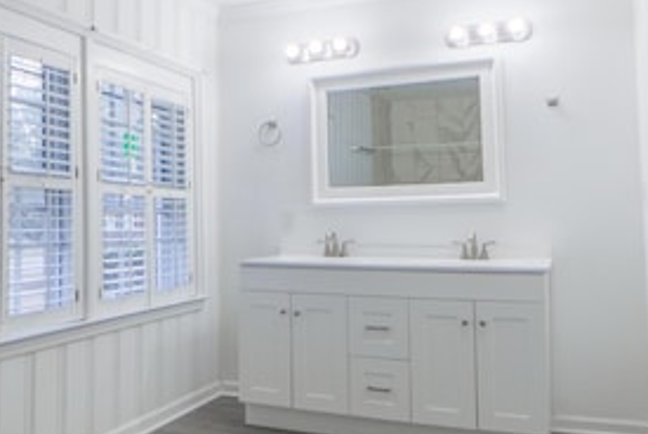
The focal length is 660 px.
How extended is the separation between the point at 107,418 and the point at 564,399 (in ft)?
7.86

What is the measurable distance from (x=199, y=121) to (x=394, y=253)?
147 centimetres

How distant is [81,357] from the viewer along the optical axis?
307 centimetres

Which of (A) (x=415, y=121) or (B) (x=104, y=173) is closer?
(B) (x=104, y=173)

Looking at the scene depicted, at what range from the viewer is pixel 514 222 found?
3809 millimetres

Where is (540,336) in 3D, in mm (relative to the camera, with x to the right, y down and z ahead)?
(977, 544, 3219)

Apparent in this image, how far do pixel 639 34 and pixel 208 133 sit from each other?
2470 mm

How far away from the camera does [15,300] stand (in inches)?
105

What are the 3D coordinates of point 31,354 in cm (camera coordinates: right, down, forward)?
(-127, 60, 276)

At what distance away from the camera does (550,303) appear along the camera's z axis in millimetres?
3664

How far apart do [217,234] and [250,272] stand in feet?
2.44

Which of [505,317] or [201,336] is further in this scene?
[201,336]

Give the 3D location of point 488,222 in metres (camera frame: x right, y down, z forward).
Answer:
(0.90, 0.03, 3.84)

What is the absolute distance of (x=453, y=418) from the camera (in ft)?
10.9

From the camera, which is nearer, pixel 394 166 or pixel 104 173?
pixel 104 173

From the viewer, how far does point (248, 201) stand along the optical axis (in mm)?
4308

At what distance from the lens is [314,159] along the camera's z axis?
414 cm

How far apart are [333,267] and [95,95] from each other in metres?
1.52

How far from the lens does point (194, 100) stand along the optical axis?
412 cm

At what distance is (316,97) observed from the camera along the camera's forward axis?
4.15 m

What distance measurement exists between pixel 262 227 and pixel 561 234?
5.75 feet
